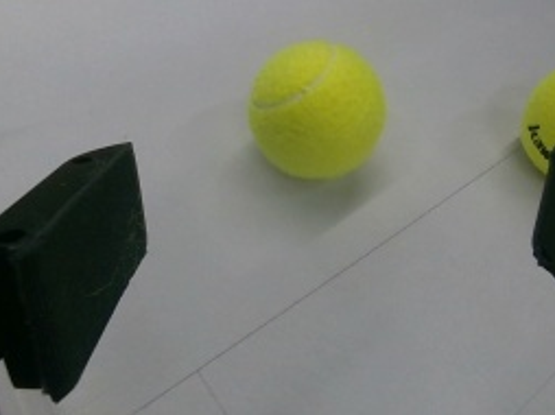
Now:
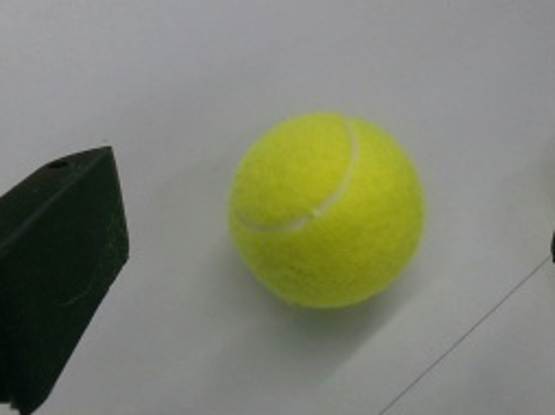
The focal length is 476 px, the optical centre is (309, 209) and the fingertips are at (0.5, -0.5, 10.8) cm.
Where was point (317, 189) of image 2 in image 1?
[309, 75]
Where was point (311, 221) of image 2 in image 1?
[304, 95]
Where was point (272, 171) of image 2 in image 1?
[279, 68]
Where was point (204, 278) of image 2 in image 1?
[228, 172]
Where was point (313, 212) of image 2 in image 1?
[305, 89]
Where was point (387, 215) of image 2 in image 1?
[356, 94]
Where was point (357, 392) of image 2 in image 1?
[341, 245]
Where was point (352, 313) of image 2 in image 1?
[339, 191]
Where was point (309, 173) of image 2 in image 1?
[303, 66]
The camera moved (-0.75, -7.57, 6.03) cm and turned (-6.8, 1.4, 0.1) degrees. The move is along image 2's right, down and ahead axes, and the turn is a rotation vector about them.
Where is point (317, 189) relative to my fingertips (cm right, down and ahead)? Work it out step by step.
Same point in image 1: (309, 75)
Lens distortion: small
Corrected for the turn = (309, 75) rotated by (6.8, -1.4, -0.1) degrees = (297, 12)
Shift in y = 12 - 189 = -177 px
Pixels from centre = 12 - 209 = -197 px
Depth = (focal length × move down - pixels from centre × move ahead) / shift = (476 × (-7.57) - (-197) × 6.03) / (-177) = (-3603.32 - (-1187.91)) / (-177) = -2415.41 / (-177) = 13.6 cm
Right of the camera = (x - centre x) × depth / focal length = (317 - 309) × 13.6 / 476 = 0.2 cm
Down from the camera = (y - centre y) × depth / focal length = (189 - 209) × 13.6 / 476 = -0.6 cm
Offset = (right, down, depth) - fingertips = (0.2, -0.6, 13.6) - (0.5, -0.5, 10.8) = (-0.3, -0.1, 2.8) cm
Would the fingertips close on that exact spot? no
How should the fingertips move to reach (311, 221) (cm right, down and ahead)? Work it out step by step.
Same point in image 1: (304, 95)
Lens distortion: small
Corrected for the turn = (304, 95) rotated by (6.8, -1.4, -0.1) degrees = (292, 33)
Shift in y = 33 - 221 = -188 px
Pixels from centre = 33 - 209 = -176 px
Depth = (focal length × move down - pixels from centre × move ahead) / shift = (476 × (-7.57) - (-176) × 6.03) / (-188) = (-3603.32 - (-1061.28)) / (-188) = -2542.04 / (-188) = 13.5 cm
Right of the camera = (x - centre x) × depth / focal length = (311 - 309) × 13.5 / 476 = 0.1 cm
Down from the camera = (y - centre y) × depth / focal length = (221 - 209) × 13.5 / 476 = 0.3 cm
Offset = (right, down, depth) - fingertips = (0.1, 0.3, 13.5) - (0.5, -0.5, 10.8) = (-0.4, 0.8, 2.7) cm
Would the fingertips close on that exact spot? no
